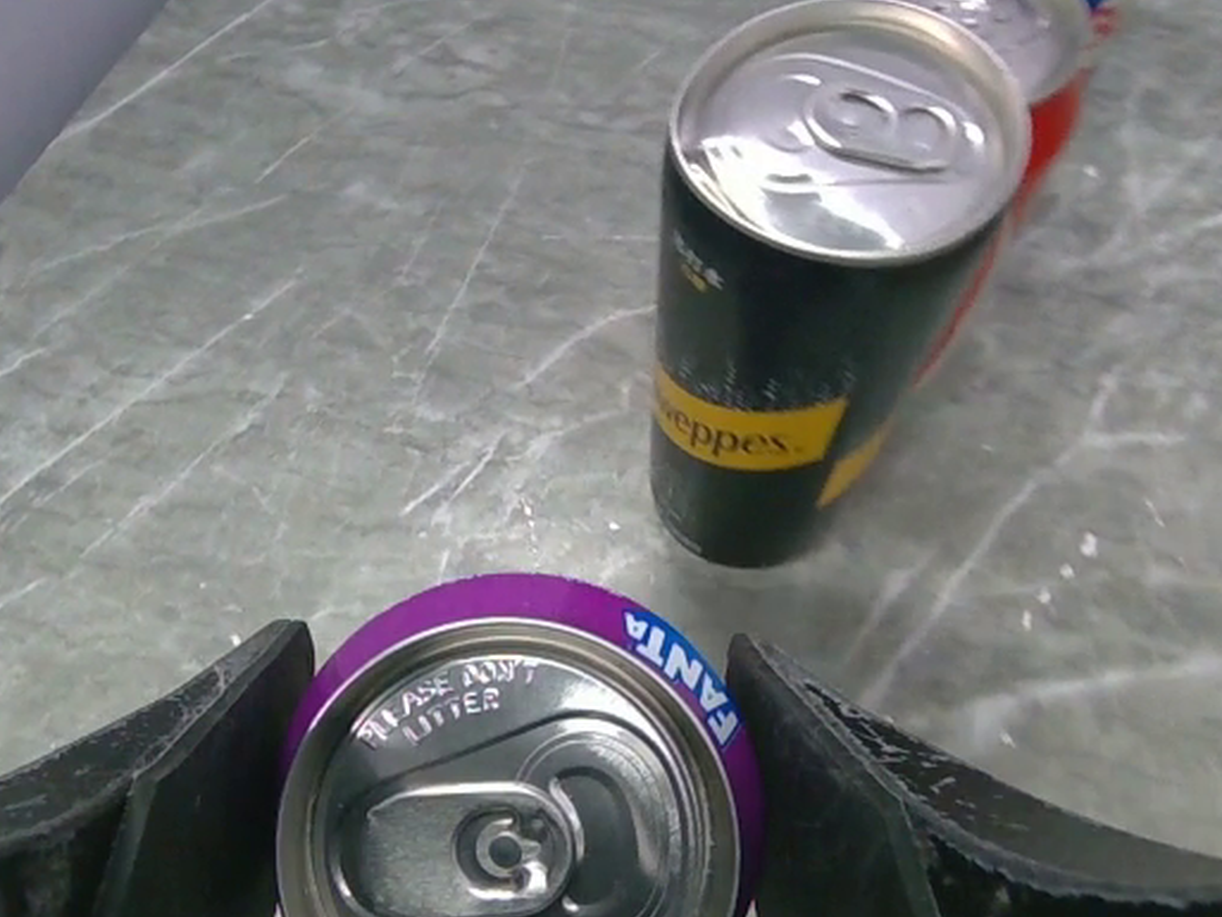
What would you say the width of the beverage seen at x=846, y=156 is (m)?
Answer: roughly 0.055 m
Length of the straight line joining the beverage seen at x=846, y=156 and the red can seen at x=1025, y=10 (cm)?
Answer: roughly 9.1 cm
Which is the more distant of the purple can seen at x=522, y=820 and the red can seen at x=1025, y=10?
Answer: the red can
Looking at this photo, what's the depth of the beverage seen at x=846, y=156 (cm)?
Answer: roughly 14.2 cm
